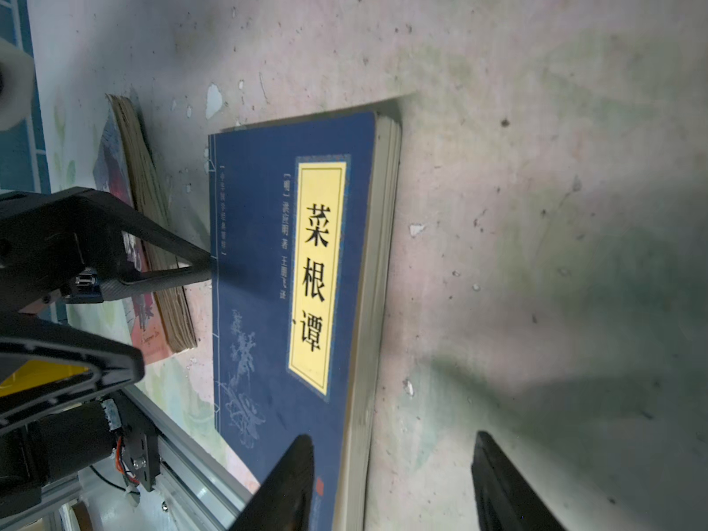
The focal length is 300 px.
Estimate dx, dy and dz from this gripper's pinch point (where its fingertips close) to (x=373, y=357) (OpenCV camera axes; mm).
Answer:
(-1, -16, 40)

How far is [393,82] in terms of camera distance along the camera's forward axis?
0.119 metres

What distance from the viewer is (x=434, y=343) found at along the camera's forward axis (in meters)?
0.115

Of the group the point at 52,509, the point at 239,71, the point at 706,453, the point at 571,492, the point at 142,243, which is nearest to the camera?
the point at 706,453

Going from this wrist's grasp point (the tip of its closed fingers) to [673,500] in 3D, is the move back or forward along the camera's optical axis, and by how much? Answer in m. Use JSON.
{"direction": "back", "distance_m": 0.021}

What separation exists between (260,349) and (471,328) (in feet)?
0.381

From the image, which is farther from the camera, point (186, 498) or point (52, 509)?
point (52, 509)

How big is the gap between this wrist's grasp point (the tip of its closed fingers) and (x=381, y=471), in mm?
60

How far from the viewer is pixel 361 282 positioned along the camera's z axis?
4.65 inches

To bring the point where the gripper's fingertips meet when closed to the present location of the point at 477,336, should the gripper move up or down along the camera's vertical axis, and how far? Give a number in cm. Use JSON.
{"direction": "up", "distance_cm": 3.0}

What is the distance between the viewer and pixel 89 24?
330 millimetres

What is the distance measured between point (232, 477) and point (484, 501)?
0.730 ft

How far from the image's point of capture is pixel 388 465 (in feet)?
0.444

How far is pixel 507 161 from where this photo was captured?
9.4 cm

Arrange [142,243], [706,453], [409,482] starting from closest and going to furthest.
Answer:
[706,453], [409,482], [142,243]

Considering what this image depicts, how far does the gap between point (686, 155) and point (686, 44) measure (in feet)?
0.080

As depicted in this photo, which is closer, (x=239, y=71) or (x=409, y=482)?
(x=409, y=482)

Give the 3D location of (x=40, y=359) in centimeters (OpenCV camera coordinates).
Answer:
(-9.9, 2.8, 10.7)

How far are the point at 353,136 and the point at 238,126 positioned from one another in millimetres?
102

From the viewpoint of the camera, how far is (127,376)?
0.387ft

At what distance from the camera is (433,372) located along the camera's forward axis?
4.59 inches

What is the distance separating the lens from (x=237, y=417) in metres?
0.195

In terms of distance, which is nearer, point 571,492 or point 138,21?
point 571,492

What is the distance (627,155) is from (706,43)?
1.00 inches

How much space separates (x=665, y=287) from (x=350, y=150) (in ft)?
0.349

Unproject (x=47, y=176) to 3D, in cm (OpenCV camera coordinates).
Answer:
(-48.7, -13.3, 55.3)

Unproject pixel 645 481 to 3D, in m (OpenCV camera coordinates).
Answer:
(0.084, 0.058, 0.074)
